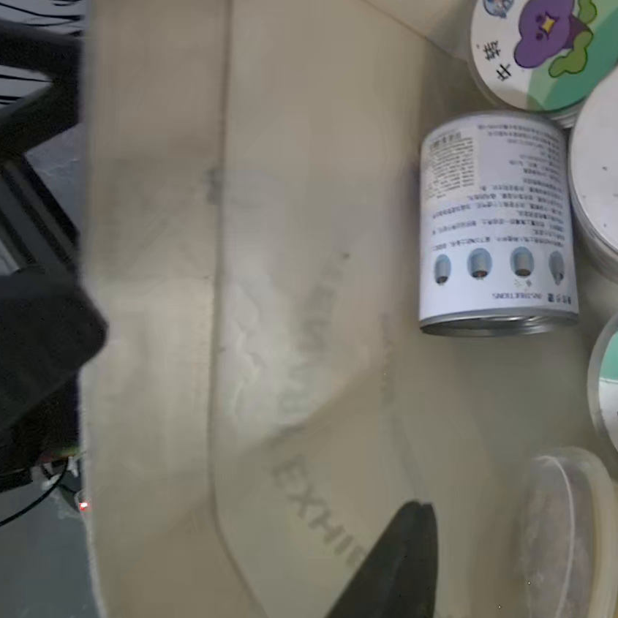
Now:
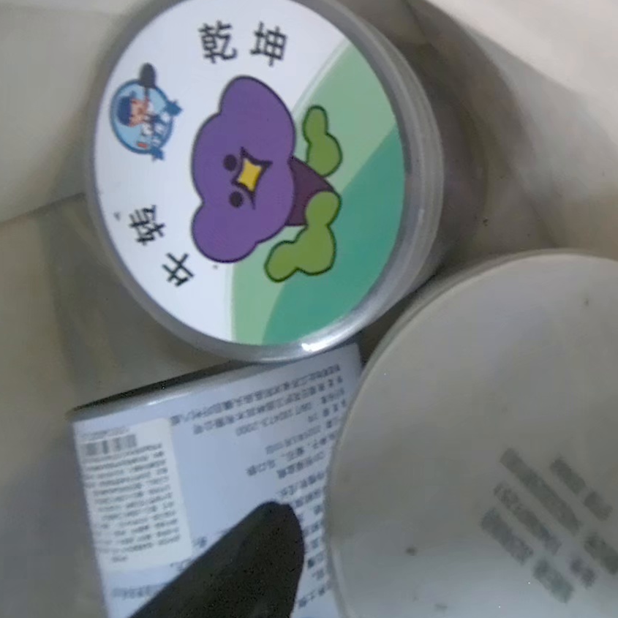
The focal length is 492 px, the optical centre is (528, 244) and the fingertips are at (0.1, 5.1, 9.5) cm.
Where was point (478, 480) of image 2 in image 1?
out of view
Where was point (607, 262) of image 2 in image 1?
out of view
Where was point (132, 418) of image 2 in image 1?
[461, 124]
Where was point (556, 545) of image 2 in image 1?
out of view
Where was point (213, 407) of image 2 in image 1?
[499, 125]
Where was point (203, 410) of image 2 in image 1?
[494, 125]
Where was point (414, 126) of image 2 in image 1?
out of view
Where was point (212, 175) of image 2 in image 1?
[529, 25]
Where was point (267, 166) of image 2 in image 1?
[557, 19]
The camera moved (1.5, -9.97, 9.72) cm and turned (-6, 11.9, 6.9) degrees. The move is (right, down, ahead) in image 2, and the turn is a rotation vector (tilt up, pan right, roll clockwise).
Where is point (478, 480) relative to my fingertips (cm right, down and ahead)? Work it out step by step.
Same point in image 1: out of view, so can't triangulate
Depth by eye ≈ 8.1 cm
Right of the camera ≈ -0.8 cm
Down from the camera ≈ 3.6 cm
From the fingertips = (right, down, depth) − fingertips = (-0.8, 3.6, 8.1) − (0.1, 5.1, 9.5) = (-0.9, -1.5, -1.4) cm
Would closing now pinch that exact spot? no
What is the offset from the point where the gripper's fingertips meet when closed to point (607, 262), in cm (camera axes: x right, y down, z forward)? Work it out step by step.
Same point in image 1: out of view, so can't triangulate
Depth by eye ≈ 8.6 cm
Right of the camera = (x − centre x) × depth / focal length = (607 − 528) × 8.6 / 492 = 1.4 cm
Down from the camera = (y − centre y) × depth / focal length = (262 − 244) × 8.6 / 492 = 0.3 cm
From the fingertips = (right, down, depth) − fingertips = (1.4, 0.3, 8.6) − (0.1, 5.1, 9.5) = (1.3, -4.8, -0.9) cm
Would closing now pinch that exact spot? no
